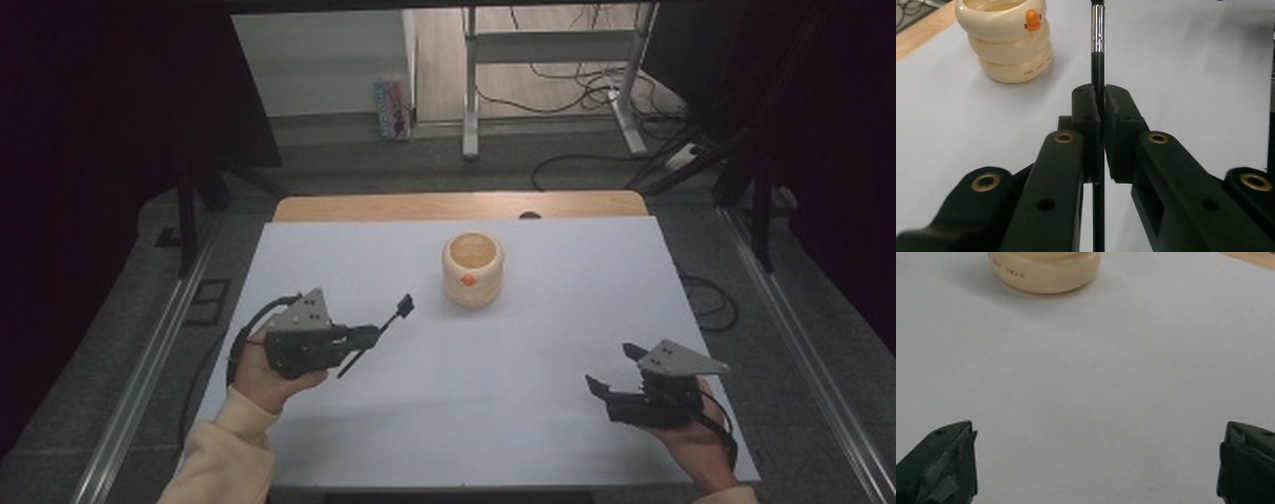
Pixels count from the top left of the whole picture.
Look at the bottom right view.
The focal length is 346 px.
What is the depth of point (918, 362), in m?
0.24
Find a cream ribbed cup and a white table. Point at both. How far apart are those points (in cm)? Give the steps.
Cream ribbed cup: pixel (1045, 264), depth ≈ 27.7 cm
White table: pixel (1110, 380), depth ≈ 24.0 cm
Offset in the image plane ≈ 11.0 cm
Depth offset = 27.7 − 24.0 = 3.7 cm
Total distance = √(offset in the image plane² + depth offset²) = √(11.0² + 3.7²) = 11.6 cm
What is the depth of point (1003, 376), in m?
0.24
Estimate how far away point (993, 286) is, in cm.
30.9
